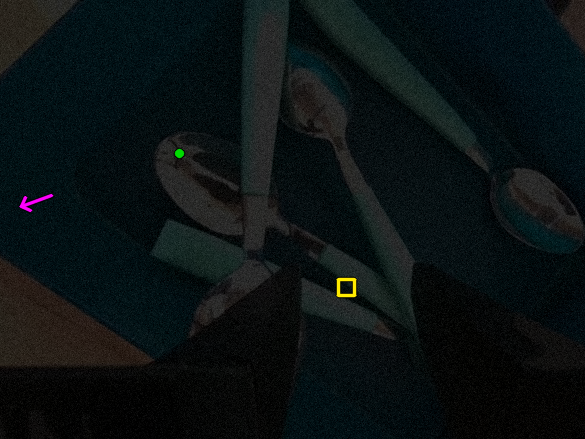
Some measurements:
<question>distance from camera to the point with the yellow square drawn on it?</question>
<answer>approximately 20.3 centimetres</answer>
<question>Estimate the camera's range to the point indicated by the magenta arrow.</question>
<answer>approximately 14.6 centimetres</answer>
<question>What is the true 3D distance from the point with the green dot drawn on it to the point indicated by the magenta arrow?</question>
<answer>approximately 5.6 centimetres</answer>
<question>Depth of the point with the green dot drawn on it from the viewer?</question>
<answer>approximately 16.4 centimetres</answer>
